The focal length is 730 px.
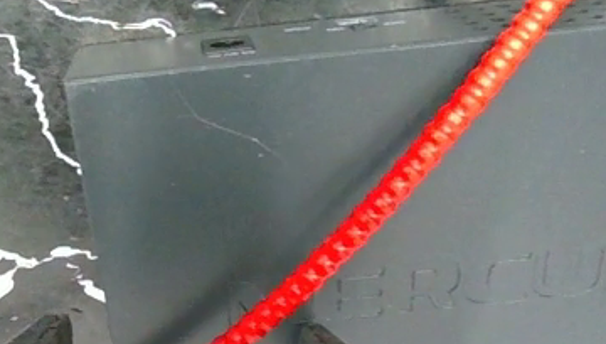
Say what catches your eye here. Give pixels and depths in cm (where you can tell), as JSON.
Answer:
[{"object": "red braided cable", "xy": [435, 137]}, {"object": "dark grey box", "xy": [588, 221], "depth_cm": 15.0}]

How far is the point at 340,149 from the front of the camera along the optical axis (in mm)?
135

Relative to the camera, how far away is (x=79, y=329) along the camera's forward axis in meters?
0.168

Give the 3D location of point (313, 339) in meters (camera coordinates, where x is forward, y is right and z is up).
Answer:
(0.124, 0.002, -0.029)

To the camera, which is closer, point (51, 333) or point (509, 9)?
point (51, 333)

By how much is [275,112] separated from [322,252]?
0.026m

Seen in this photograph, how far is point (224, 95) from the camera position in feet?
0.419

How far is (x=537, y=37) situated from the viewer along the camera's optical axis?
0.417 ft

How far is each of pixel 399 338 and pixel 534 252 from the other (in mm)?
31

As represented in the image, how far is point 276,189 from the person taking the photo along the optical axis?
13.7 centimetres

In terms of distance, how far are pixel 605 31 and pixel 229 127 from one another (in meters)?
0.066

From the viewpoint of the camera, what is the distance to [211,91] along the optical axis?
12.7 centimetres

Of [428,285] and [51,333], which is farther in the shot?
[428,285]

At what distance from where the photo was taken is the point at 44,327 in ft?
0.411

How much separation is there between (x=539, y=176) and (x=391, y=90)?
1.34 inches

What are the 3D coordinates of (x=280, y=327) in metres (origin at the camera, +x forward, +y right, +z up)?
(0.149, -0.005, -0.032)

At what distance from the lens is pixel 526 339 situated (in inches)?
6.26
